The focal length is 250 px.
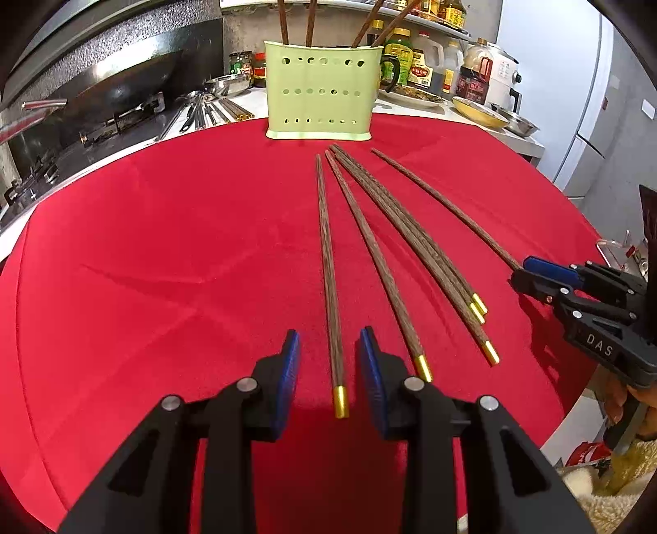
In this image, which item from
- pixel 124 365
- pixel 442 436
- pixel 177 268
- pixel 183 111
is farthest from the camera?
pixel 183 111

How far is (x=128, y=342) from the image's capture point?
0.119 meters

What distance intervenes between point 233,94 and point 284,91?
0.396 m

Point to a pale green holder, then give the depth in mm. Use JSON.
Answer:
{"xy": [320, 97], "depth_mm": 249}

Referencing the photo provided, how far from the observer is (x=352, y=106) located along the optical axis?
0.855ft

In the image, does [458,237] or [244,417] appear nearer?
[244,417]

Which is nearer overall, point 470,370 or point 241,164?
point 470,370

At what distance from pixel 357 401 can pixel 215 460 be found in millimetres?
83

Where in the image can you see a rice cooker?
(492, 78)

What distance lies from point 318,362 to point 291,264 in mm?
67

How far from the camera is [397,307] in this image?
0.146 metres

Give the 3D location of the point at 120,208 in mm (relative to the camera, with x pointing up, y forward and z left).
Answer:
(73, 197, 223)

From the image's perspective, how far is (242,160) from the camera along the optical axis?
0.818ft

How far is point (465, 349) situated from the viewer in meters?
0.133

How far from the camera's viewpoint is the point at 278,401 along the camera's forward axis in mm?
74

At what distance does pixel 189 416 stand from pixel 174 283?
0.111 meters

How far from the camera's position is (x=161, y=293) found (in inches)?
5.62

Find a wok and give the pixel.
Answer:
(123, 86)

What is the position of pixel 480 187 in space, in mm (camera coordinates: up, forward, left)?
(109, 256, -186)

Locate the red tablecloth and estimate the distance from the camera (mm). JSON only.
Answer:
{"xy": [143, 267], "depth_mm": 155}

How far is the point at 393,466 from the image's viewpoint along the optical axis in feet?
0.307
